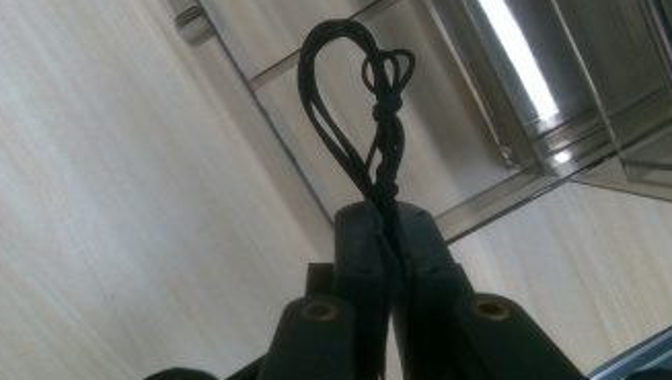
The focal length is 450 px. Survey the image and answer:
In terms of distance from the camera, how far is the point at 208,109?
0.19 metres

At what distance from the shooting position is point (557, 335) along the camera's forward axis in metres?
0.20

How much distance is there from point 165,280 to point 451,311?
0.512ft

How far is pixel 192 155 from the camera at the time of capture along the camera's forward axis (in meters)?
0.19

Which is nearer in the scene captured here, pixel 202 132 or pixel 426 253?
pixel 426 253

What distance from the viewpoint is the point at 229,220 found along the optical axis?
0.19 meters

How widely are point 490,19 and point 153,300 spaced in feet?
0.61

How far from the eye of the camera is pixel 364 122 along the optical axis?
18.9 cm

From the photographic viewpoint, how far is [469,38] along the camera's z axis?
0.18 m

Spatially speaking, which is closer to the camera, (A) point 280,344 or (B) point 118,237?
(A) point 280,344

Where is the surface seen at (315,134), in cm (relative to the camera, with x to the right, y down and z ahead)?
(-0.9, -2.3, 18.9)

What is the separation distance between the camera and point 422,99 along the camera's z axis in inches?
7.38

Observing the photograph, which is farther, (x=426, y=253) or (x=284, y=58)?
(x=284, y=58)

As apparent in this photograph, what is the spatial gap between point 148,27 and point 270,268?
0.363 feet

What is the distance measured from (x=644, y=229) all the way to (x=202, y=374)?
207 mm

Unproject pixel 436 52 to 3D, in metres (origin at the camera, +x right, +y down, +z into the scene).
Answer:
(0.041, -0.056, 0.185)

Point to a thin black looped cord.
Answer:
(356, 93)

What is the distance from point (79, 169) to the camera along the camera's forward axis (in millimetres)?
187
